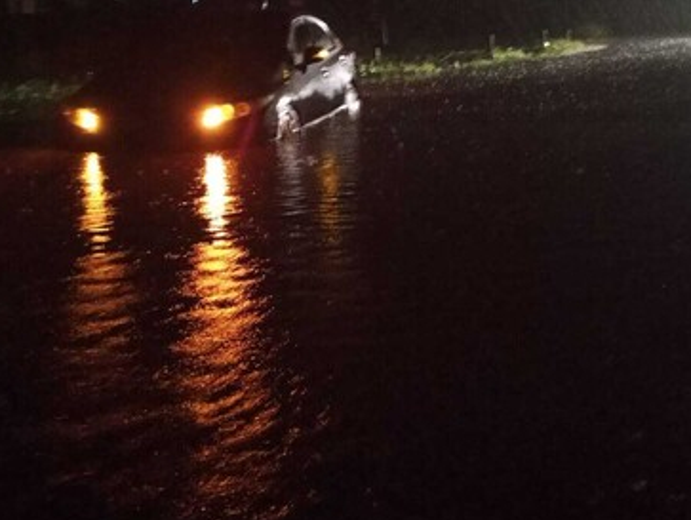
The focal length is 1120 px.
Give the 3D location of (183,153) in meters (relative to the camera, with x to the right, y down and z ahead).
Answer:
(-1.80, -1.19, 12.52)

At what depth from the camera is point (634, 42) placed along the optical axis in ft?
114

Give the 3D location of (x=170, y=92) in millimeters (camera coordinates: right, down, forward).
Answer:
(-2001, -1918, 12830)

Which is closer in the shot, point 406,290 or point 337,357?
point 337,357

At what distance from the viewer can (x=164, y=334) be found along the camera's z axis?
585cm

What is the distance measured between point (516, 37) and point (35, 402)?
30191 millimetres

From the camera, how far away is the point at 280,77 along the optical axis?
13.3 meters

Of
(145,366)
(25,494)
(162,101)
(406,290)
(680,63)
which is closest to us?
(25,494)

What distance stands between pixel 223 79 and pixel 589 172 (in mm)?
4889

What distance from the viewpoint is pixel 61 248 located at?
26.3ft

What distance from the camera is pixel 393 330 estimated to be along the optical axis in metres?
5.75

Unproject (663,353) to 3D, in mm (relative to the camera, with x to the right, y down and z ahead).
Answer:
(1482, 435, 5196)

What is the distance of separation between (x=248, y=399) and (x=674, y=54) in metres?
24.5

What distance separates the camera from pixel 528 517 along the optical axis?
12.3 feet

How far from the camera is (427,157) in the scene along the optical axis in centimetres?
1163

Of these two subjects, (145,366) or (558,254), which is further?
(558,254)

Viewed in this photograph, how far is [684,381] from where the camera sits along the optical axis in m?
4.82

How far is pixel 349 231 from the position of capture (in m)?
8.16

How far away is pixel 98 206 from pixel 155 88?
377 cm

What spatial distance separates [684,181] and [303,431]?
594 cm

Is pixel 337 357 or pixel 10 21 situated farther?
pixel 10 21

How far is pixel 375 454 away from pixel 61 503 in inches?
44.5

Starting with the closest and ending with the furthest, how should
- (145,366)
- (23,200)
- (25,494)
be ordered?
1. (25,494)
2. (145,366)
3. (23,200)
